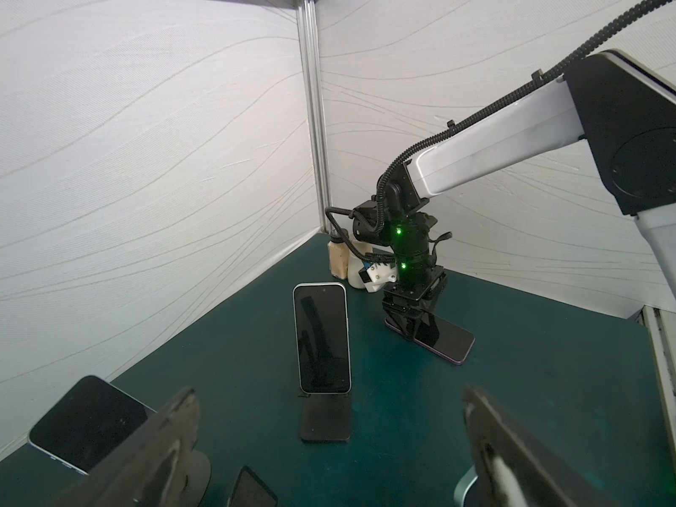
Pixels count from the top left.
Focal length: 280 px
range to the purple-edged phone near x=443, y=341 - 50.2 centimeters
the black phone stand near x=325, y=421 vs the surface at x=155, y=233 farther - the surface at x=155, y=233
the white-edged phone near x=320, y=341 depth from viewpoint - 39.0 centimeters
